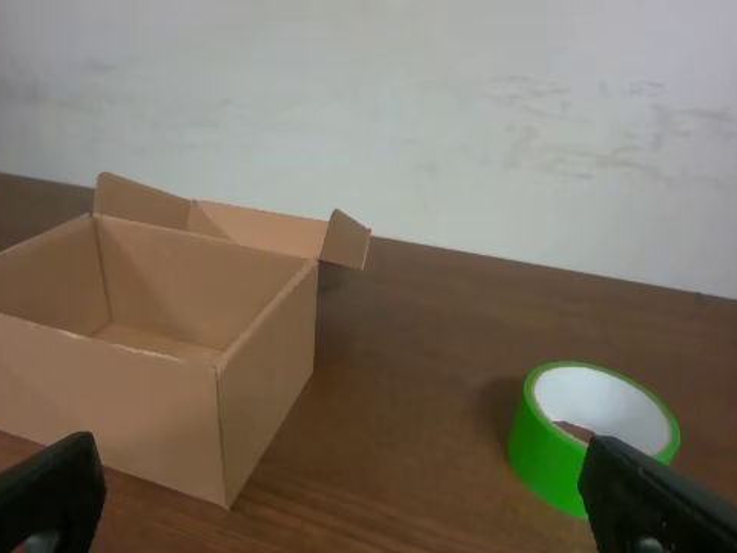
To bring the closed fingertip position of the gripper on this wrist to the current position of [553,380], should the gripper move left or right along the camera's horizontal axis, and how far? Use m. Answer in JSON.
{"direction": "right", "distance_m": 0.131}

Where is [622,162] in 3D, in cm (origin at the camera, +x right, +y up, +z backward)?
(27.4, 12.4, -54.8)

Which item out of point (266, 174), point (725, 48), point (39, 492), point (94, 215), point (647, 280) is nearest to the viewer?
point (39, 492)

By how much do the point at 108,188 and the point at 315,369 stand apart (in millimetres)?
233

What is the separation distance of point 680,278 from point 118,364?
59.5 cm

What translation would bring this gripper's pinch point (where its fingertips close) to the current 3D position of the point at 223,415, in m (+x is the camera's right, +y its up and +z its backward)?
(-0.069, -0.036, -0.154)

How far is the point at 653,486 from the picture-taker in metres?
0.076

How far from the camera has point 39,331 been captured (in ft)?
0.828

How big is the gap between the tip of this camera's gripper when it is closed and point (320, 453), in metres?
0.241

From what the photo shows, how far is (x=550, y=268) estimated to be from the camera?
1.988 ft

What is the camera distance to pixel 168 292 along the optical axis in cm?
39.3

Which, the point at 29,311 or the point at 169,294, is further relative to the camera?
the point at 169,294

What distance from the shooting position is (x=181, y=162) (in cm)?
67.4

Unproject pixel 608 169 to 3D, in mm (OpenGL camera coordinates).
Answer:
(262, 117, -554)

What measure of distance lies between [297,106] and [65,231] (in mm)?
331

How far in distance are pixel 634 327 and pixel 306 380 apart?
0.334m

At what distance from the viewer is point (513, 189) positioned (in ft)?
1.929

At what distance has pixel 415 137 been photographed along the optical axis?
58.7 cm

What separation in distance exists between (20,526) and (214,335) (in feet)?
1.117

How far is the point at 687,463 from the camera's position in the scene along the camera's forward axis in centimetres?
34.4

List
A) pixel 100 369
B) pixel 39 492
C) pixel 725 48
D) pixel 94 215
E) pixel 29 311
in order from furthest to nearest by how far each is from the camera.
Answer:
pixel 725 48
pixel 94 215
pixel 29 311
pixel 100 369
pixel 39 492

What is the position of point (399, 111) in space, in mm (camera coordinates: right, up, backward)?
(36, 191, -579)

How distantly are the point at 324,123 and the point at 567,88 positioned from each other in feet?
0.895

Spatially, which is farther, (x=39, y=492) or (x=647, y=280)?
(x=647, y=280)

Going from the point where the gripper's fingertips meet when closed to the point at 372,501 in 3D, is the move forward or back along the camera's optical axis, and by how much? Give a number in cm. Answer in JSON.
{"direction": "forward", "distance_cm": 19.9}

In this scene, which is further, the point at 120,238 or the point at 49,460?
the point at 120,238

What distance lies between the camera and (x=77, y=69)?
0.650 metres
